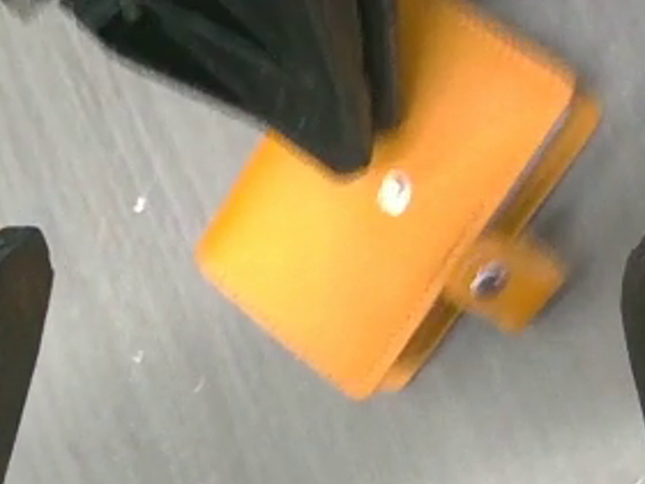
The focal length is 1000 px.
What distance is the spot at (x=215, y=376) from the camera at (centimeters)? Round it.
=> 33
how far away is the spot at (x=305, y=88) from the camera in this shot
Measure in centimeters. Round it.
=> 23
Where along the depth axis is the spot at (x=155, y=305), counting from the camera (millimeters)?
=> 330
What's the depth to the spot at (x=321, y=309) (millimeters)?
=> 279
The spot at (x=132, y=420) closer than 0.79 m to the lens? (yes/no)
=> yes
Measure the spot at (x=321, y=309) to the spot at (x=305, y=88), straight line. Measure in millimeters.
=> 70
